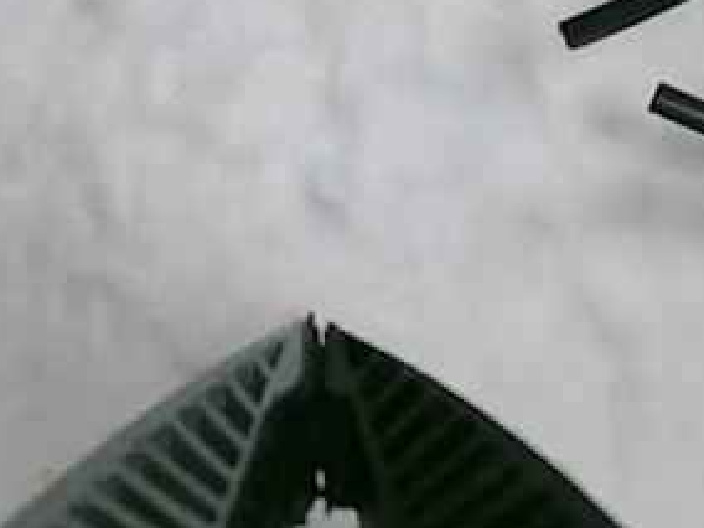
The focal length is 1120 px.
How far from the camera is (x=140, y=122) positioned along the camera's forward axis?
0.161 m

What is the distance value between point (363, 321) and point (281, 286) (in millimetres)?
12

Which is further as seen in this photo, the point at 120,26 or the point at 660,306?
the point at 120,26

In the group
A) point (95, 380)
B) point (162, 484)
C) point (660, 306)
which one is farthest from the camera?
point (95, 380)

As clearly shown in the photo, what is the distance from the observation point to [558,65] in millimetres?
142

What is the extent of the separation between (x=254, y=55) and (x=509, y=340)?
0.053 meters

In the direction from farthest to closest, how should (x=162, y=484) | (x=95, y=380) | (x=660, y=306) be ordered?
(x=95, y=380) → (x=660, y=306) → (x=162, y=484)

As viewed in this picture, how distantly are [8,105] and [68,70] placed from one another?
0.011 m

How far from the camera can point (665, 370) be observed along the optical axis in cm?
13.6

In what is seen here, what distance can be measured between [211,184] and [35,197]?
0.028 meters

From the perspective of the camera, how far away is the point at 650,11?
0.446 feet

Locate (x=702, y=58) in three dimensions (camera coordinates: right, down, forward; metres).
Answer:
(0.043, -0.025, 0.137)

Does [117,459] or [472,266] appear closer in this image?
[117,459]

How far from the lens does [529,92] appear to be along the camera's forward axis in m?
0.143

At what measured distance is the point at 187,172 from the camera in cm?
15.8

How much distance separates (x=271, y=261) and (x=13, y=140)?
1.81 inches

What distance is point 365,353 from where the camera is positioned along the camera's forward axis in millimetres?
127

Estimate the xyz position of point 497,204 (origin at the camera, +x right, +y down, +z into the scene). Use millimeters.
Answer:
(18, -8, 143)

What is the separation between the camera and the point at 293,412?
11.7 cm

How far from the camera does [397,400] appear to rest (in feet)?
0.386

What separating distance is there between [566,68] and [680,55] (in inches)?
0.55

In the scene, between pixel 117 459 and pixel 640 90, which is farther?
pixel 640 90

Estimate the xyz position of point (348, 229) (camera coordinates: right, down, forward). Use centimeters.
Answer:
(0.0, -0.5, 14.9)
